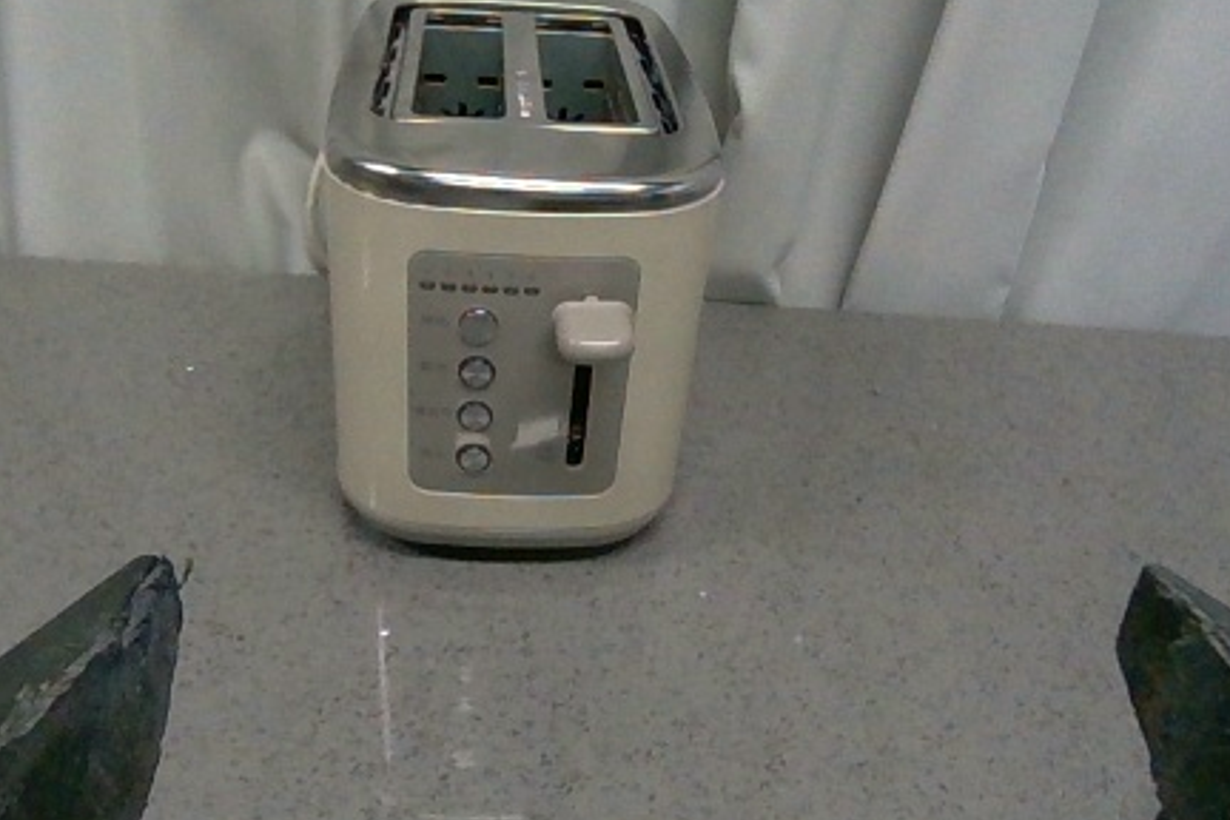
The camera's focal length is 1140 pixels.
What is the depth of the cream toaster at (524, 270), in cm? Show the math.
Physical span ≈ 14.5 cm
Edge pixels: (324, 257), (705, 282)
Apparent span = √((705 − 324)² + (282 − 257)²) = 382 px
Depth = focal length × physical span / apparent span = 1140 × 14.5 / 382 = 43.3 cm
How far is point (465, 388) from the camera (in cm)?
43.6
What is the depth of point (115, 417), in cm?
57.7
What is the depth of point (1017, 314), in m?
0.72
